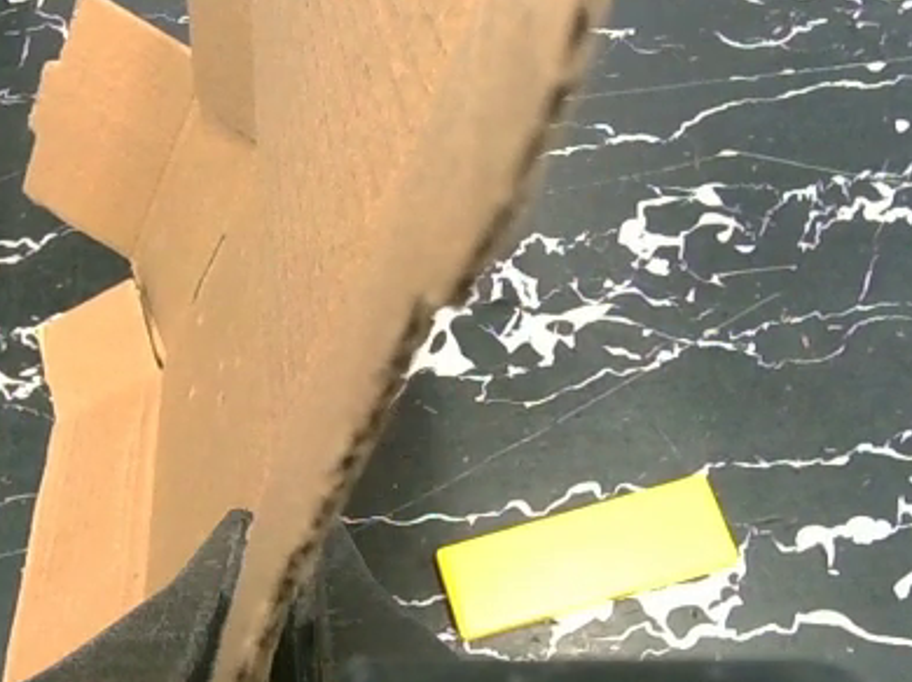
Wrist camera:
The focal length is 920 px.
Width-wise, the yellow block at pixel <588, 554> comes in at 3.0 centimetres.
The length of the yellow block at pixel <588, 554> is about 8.8 centimetres.
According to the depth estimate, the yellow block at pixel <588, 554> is 28.3 centimetres from the camera.
